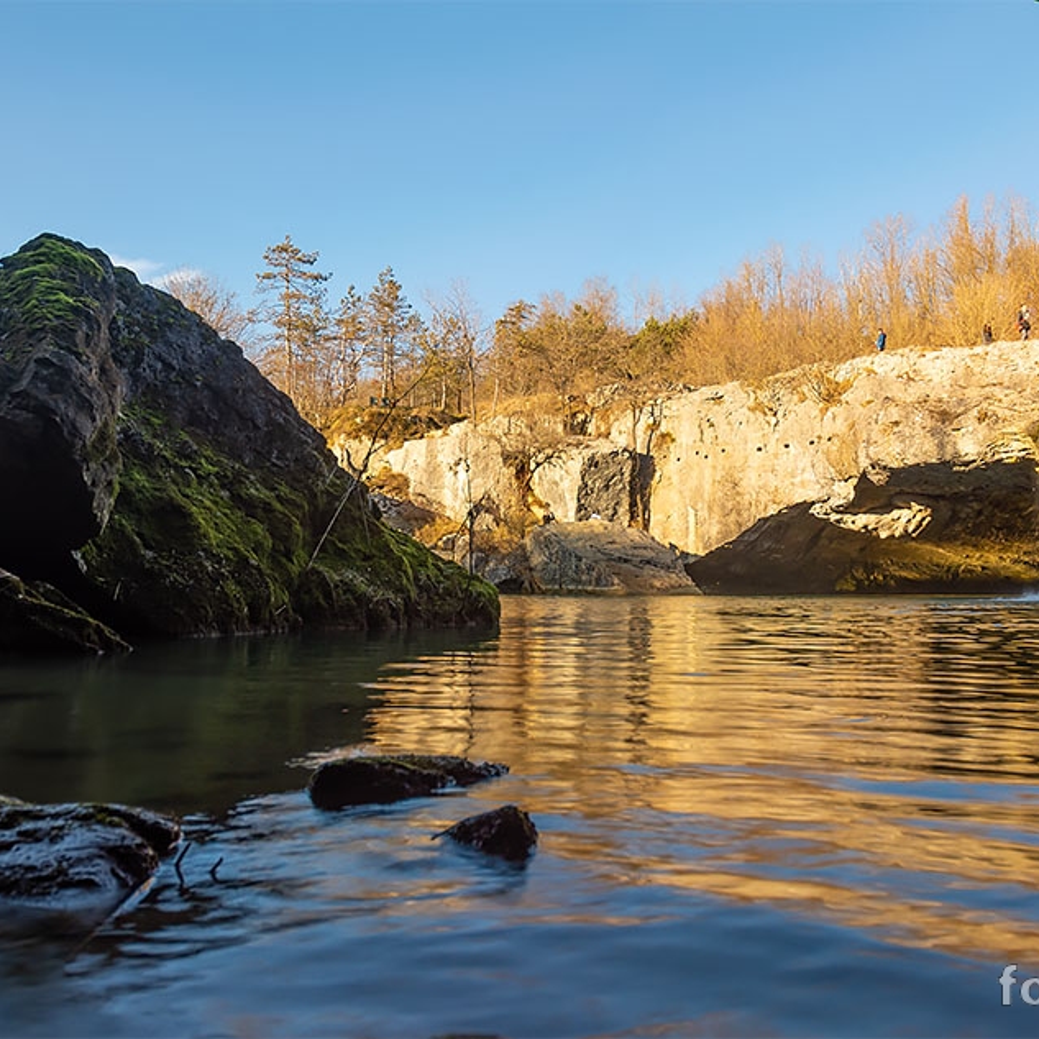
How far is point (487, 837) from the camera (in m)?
3.291
